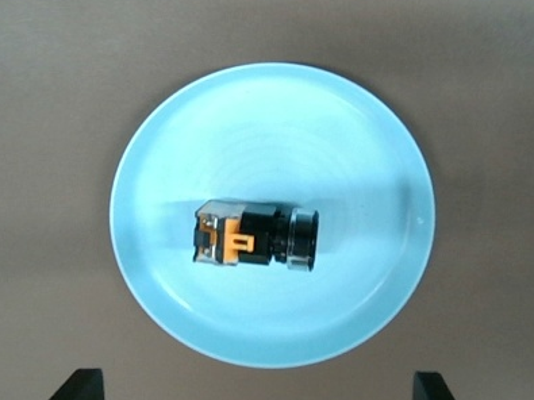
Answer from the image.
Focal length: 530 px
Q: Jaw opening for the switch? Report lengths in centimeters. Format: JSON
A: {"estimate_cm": 3.6}
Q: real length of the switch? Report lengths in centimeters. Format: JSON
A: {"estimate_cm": 6.6}
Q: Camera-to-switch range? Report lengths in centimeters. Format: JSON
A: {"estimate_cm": 28.1}
